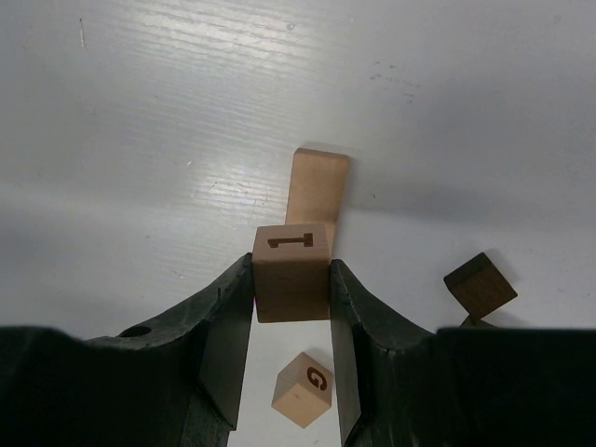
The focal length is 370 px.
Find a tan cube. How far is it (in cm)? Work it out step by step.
Position in the image: (303, 386)
Opposite edges: (285, 415), (321, 367)
Apparent size = √((321 − 285)² + (415 − 367)²) = 60 px
True size ≈ 4.0 cm
Distance = focal length × true size ÷ apparent size = 370 × 4.0 ÷ 60 = 24.7 cm
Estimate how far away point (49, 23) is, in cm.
19.9
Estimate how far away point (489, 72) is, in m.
0.187
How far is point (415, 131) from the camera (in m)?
0.201
